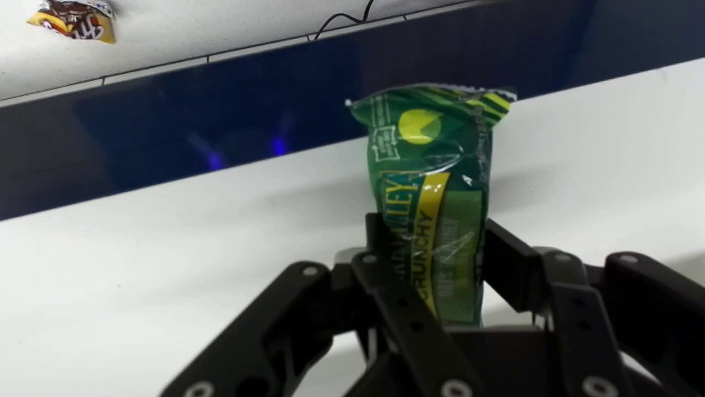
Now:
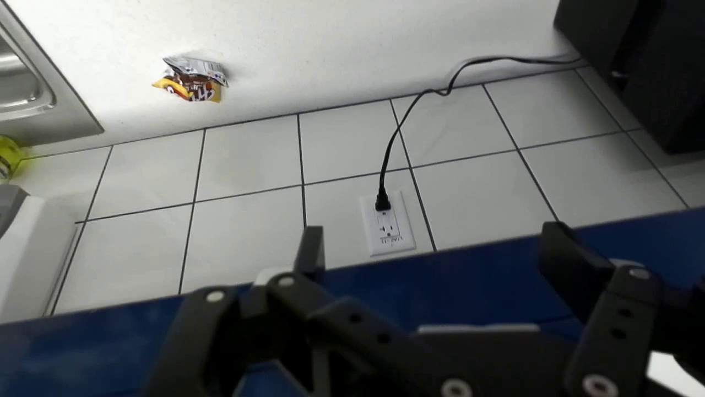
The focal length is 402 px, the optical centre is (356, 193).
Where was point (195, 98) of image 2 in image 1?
[79, 35]
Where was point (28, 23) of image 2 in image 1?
out of view
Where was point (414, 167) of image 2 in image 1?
hidden
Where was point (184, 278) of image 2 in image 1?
hidden
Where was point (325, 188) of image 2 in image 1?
hidden
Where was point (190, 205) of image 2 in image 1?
hidden
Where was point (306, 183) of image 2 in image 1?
hidden
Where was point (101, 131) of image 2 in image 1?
out of view
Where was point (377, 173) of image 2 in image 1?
hidden
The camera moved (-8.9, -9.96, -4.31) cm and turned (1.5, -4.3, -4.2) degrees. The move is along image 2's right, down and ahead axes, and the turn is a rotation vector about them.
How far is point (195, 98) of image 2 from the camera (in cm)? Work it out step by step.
Match in image 1: (79, 35)
Lens distortion: small
With the camera's turn undone = (79, 35) rotated by (-1.5, 4.3, 4.2) degrees = (135, 36)
Disparity in y = 36 − 98 = -62 px
Pixels from centre = 36 − 193 = -157 px
Depth = (focal length × move down − pixels from centre × move ahead) / disparity = (402 × (-9.96) − (-157) × (-4.31)) / (-62) = (-4003.92 − 676.67) / (-62) = -4680.59 / (-62) = 75.5 cm
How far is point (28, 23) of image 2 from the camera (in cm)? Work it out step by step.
Match in image 1: out of view, so can't triangulate
Depth ≈ 65.7 cm
